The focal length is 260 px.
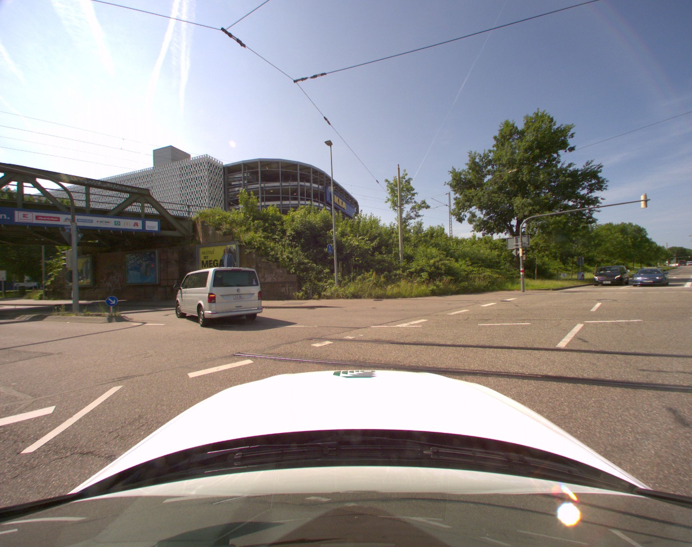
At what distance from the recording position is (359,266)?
62.3ft

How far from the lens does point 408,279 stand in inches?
712

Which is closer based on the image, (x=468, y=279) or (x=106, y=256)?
(x=468, y=279)

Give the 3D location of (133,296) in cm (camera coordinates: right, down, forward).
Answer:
(-1863, 206, 2217)

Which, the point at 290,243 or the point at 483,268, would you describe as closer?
the point at 290,243

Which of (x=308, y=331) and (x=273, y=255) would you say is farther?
(x=273, y=255)

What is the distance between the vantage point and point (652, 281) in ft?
66.6

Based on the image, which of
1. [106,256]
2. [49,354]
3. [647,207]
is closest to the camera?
[49,354]

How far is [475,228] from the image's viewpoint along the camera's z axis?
40898 millimetres

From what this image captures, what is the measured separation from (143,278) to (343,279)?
17.1 metres

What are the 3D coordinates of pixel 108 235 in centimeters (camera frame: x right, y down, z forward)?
(-1794, -267, 1914)

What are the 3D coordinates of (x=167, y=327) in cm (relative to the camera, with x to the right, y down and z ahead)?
(-634, 189, 895)

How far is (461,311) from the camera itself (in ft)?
33.1

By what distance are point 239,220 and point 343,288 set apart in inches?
436

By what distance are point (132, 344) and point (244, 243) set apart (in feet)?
41.8

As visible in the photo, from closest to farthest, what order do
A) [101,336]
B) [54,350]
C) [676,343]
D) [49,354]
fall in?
[676,343]
[49,354]
[54,350]
[101,336]

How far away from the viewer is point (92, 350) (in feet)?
20.5

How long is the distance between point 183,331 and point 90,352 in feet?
7.47

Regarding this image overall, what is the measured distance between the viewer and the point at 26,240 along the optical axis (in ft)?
72.1

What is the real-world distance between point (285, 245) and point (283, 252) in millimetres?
1506

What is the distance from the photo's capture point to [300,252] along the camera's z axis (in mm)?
18730

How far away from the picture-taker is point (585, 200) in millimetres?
32200

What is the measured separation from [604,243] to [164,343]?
61364 millimetres
